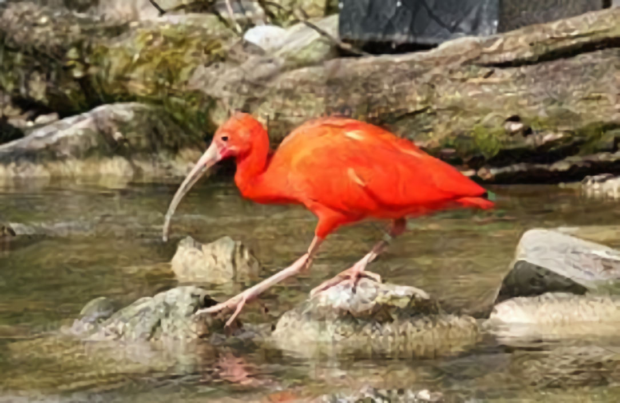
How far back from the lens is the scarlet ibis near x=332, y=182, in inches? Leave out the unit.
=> 54.0
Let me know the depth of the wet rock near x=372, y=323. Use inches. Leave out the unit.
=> 53.9
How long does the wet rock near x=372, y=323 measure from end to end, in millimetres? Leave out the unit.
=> 267
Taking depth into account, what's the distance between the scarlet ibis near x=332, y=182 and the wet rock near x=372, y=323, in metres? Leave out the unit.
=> 0.197
